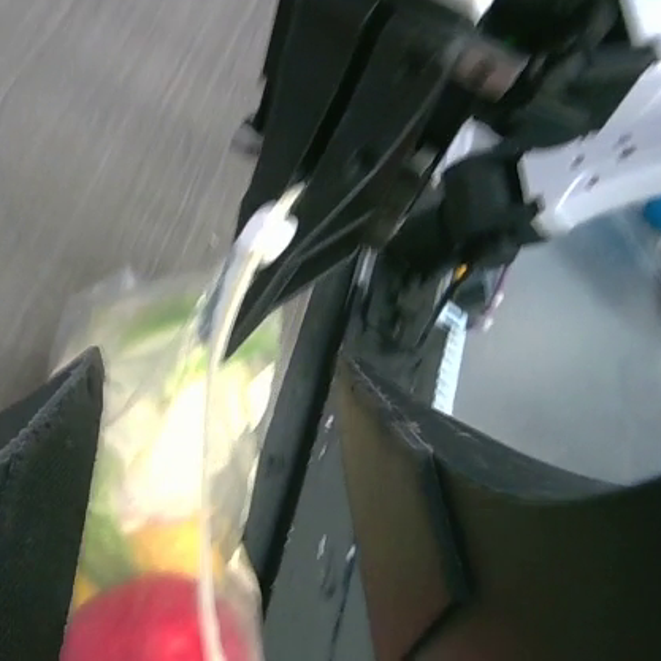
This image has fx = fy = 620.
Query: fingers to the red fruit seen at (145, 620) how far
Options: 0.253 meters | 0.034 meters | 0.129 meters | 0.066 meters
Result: 0.129 meters
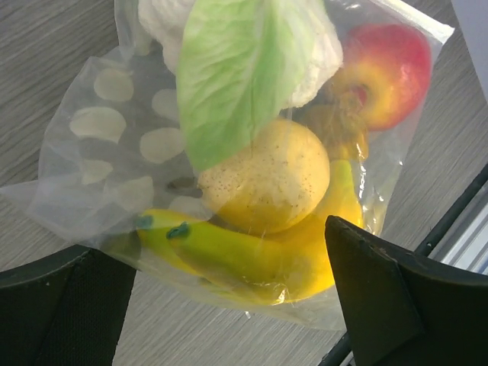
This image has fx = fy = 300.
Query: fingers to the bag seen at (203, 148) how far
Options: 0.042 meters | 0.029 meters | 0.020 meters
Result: 0.042 meters
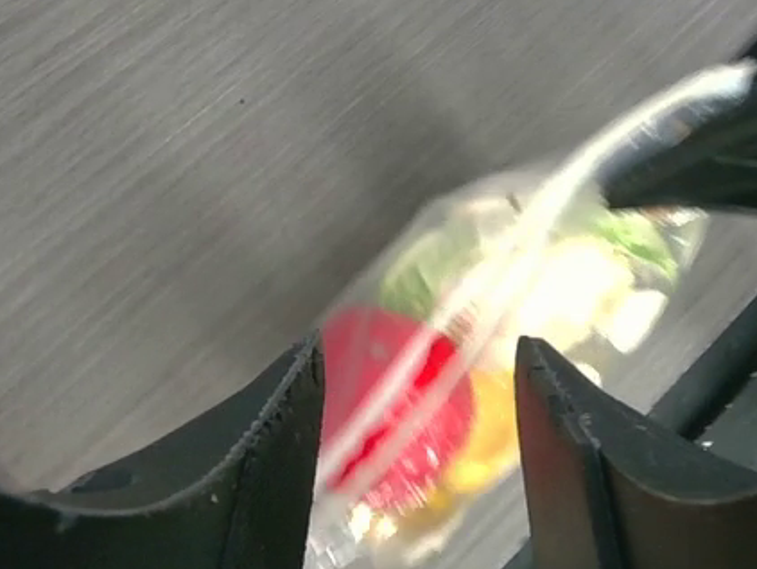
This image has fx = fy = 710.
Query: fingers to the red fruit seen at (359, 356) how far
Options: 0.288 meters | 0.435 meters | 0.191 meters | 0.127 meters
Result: 0.127 meters
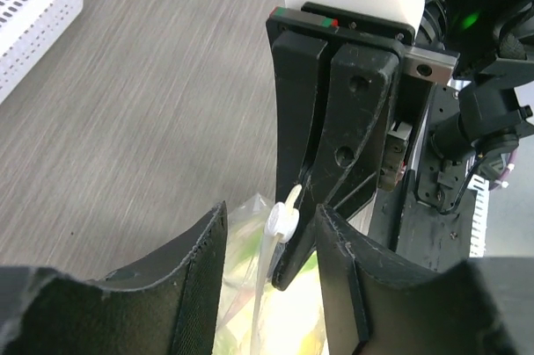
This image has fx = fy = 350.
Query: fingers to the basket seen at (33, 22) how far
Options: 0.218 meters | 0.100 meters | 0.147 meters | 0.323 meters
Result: 0.323 meters
